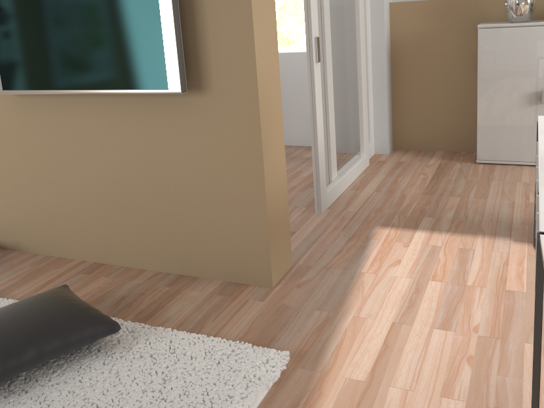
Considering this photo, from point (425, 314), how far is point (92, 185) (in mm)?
1817

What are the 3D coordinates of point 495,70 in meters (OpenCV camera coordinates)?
(1.70, -1.01, 4.28)

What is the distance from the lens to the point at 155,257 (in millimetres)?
3104

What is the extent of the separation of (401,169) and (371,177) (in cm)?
31

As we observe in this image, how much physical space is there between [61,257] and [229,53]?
64.9 inches

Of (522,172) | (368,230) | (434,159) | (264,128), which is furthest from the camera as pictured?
(434,159)

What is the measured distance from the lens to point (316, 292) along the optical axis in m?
2.78

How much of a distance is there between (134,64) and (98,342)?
121 centimetres

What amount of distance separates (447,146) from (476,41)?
930mm

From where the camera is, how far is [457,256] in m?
3.02

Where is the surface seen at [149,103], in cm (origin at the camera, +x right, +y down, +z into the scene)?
(-60, -49, 281)

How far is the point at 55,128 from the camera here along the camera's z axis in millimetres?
3111

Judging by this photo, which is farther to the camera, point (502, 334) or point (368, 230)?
point (368, 230)

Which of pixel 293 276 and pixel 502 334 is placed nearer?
pixel 502 334

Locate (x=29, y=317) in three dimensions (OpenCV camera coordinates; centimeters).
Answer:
(-93, 43, 230)

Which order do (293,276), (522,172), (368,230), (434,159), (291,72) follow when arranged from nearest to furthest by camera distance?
(293,276) < (368,230) < (522,172) < (434,159) < (291,72)

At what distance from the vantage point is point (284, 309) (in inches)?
104

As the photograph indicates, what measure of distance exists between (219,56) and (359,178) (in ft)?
7.02

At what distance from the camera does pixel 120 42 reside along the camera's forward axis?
2615 millimetres

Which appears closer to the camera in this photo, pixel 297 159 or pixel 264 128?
pixel 264 128

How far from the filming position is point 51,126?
312 centimetres

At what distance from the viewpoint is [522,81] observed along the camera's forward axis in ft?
13.9

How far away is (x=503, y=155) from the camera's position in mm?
4472
